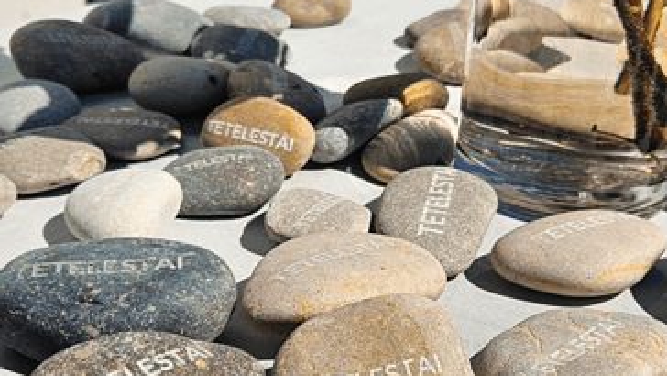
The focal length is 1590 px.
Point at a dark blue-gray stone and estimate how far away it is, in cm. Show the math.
Location: (226, 180)
Opposite edges: (182, 186), (283, 173)
Size in pixels = sqrt((283 - 182)**2 + (186 - 173)**2) = 102 px
True size ~ 4.4 cm
Depth = focal length * true size / size in pixels = 1590 * 4.4 / 102 = 68.6 cm
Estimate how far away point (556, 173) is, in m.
0.684
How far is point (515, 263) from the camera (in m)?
0.622
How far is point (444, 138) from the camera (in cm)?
74.4
